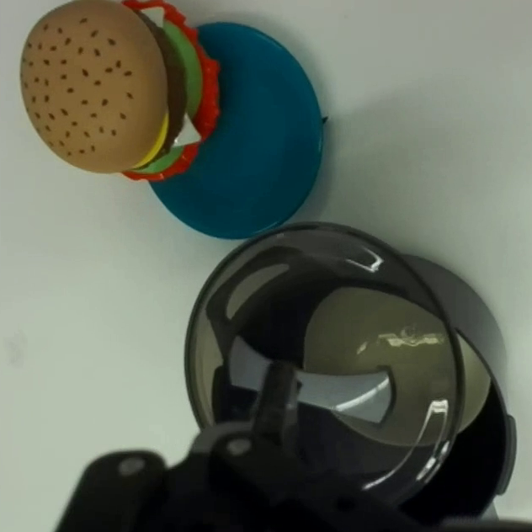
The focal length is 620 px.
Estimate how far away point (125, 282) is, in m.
0.337
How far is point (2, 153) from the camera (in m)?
0.336
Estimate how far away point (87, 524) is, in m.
0.094
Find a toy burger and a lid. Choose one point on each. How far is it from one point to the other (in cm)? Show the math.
Toy burger: at (119, 72), depth: about 23.3 cm
Lid: at (373, 434), depth: about 21.7 cm
Difference across the image: about 16.3 cm
Depth difference = 23.3 - 21.7 = 1.6 cm
Total distance = sqrt(difference across the image^2 + depth difference^2) = sqrt(16.3^2 + 1.6^2) = 16.4 cm
